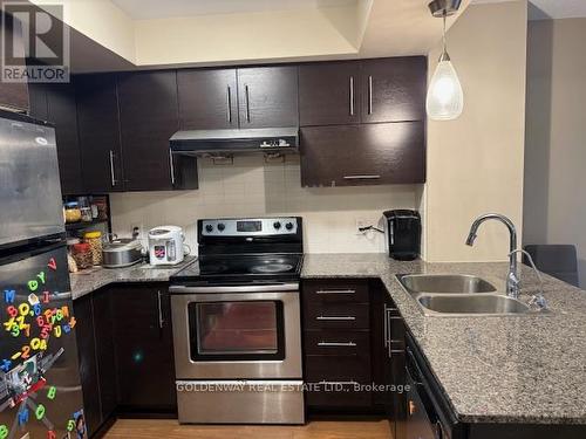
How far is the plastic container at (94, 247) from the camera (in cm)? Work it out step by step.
Edges: (91, 231), (97, 265)
Actual span ≈ 24.2 cm
Apparent span = √((97 - 91)² + (265 - 231)²) = 35 px
Focal length ≈ 370 px
Distance = focal length × actual span / apparent span = 370 × 24.2 / 35 = 255.8 cm
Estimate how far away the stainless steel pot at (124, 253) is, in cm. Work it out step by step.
Edges: (101, 253), (142, 253)
Actual span ≈ 27.5 cm
Apparent span = 142 - 101 = 41 px
Distance = focal length × actual span / apparent span = 370 × 27.5 / 41 = 248.2 cm
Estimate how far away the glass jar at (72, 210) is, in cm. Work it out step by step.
Edges: (73, 201), (73, 223)
Actual span ≈ 14.6 cm
Apparent span = 223 - 201 = 22 px
Distance = focal length × actual span / apparent span = 370 × 14.6 / 22 = 245.5 cm
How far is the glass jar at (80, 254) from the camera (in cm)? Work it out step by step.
Edges: (81, 241), (81, 270)
Actual span ≈ 19.1 cm
Apparent span = 270 - 241 = 29 px
Distance = focal length × actual span / apparent span = 370 × 19.1 / 29 = 243.7 cm
